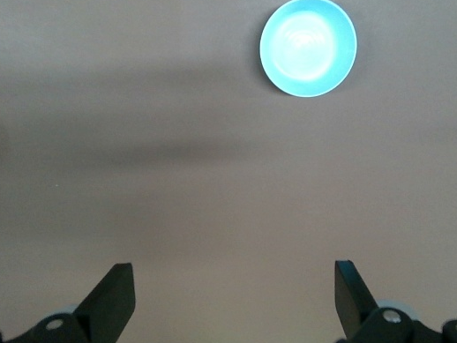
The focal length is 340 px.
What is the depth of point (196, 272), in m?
0.55
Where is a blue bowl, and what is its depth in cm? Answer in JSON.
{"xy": [309, 38], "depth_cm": 44.6}
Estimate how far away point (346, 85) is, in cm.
47.3
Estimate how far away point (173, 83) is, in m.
0.47
